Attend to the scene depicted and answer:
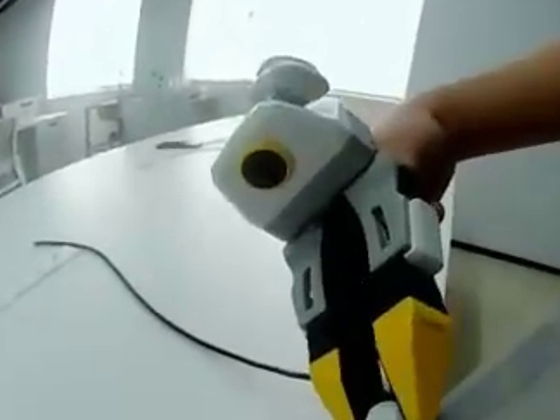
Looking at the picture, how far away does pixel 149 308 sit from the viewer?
17.05 inches

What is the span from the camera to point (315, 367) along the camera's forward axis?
0.153 m

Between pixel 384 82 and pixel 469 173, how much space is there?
2.835ft

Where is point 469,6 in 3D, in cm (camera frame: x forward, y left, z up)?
(191.3, -108.3, 142.2)

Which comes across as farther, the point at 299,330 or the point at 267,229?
the point at 299,330

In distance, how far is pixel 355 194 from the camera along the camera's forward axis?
0.604 ft

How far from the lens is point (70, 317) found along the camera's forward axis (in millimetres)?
414

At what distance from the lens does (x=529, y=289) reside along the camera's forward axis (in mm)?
1922

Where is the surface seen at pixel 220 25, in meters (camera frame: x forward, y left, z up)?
(2.812, 0.593, 1.568)

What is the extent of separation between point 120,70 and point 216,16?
48.19 inches

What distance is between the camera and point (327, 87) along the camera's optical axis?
0.193 m

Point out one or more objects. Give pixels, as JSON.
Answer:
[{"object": "table", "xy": [30, 389]}]

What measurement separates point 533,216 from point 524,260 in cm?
34.2

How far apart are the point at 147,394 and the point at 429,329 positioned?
0.970 feet

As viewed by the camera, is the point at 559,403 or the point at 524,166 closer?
the point at 559,403

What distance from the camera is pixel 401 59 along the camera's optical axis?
2271mm

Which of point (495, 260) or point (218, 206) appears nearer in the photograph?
point (218, 206)

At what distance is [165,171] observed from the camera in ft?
3.296
